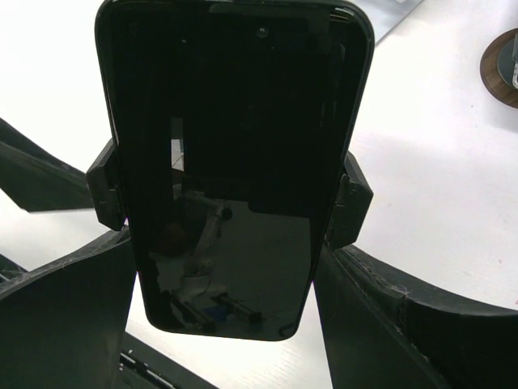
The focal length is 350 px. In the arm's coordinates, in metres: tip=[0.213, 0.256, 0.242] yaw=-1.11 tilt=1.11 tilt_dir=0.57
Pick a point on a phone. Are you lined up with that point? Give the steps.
Phone: pixel (234, 76)
Going straight down, the gripper lands at: (224, 235)
Error right in the picture ≈ 0.017 m
Error up in the picture ≈ 0.036 m
Picture right, in the arm's axes = (cos(yaw), sin(yaw)) = (cos(-1.11), sin(-1.11)) = (0.445, -0.896)
Picture up, in the arm's axes = (-sin(yaw), cos(yaw)) = (0.896, 0.445)
Move = error right × picture right + error up × picture up = 0.017 × (0.445, -0.896) + 0.036 × (0.896, 0.445) = (0.040, 0.001) m
Goal = tip + move = (0.213, 0.256) + (0.040, 0.001) = (0.253, 0.257) m
Distance to move = √(0.040² + 0.001²) = 0.040 m
Lined up (within 0.02 m)? 0.040 ≥ 0.02, so no
